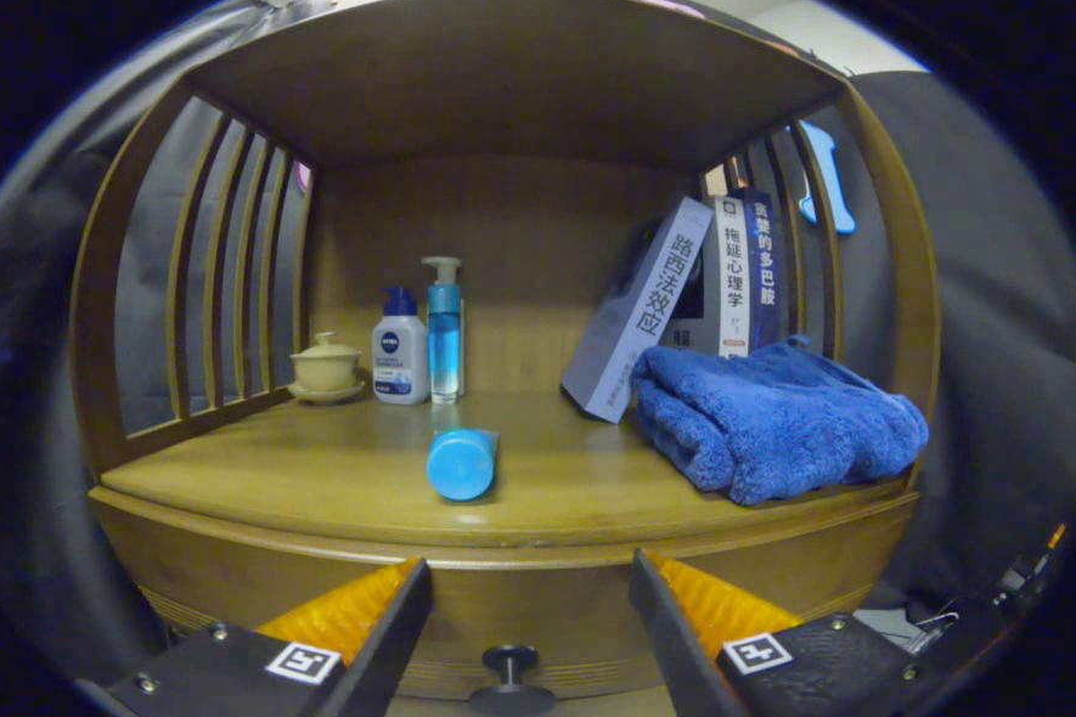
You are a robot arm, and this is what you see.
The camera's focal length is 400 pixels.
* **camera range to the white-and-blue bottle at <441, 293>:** 403 mm
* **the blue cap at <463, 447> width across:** 31 mm
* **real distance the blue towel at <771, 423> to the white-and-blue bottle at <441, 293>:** 351 mm
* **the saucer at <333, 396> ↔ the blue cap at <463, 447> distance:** 291 mm
